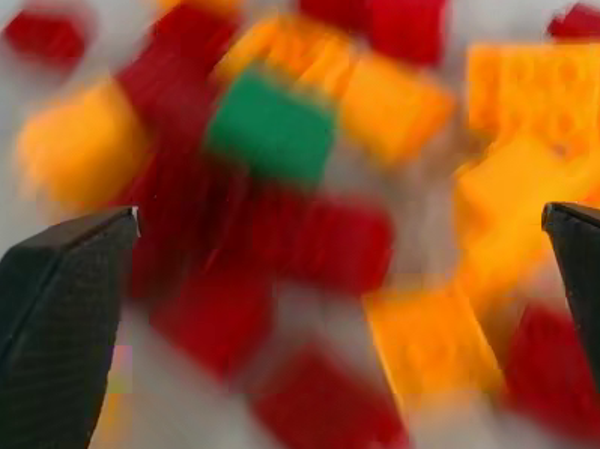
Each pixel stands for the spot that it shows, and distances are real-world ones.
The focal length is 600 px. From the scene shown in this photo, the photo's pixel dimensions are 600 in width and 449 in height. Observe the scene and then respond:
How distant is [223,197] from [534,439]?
0.118 meters

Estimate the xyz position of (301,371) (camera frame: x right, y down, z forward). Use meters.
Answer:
(0.001, 0.042, 0.175)

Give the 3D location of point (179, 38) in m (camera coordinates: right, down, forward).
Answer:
(-0.050, -0.078, 0.246)

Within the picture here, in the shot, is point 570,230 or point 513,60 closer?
point 570,230

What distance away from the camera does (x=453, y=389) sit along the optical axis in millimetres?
164

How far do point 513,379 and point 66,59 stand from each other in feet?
0.737

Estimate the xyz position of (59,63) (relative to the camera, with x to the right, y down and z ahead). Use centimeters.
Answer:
(-10.8, -7.3, 26.6)

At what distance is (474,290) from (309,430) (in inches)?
2.38

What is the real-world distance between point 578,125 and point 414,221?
0.061 metres

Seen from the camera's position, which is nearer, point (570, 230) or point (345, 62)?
point (570, 230)

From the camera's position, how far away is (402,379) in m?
0.166

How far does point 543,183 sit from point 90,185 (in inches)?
5.97

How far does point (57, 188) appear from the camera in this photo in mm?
210

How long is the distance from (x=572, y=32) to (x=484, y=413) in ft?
0.446

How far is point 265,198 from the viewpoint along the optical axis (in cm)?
19.8

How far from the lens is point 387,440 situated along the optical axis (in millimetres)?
166

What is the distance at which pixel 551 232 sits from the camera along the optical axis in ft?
0.336

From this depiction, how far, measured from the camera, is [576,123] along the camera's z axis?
0.182 metres

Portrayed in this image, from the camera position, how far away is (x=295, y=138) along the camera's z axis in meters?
0.191

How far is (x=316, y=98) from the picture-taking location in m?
0.210

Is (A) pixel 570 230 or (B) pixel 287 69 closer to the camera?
(A) pixel 570 230
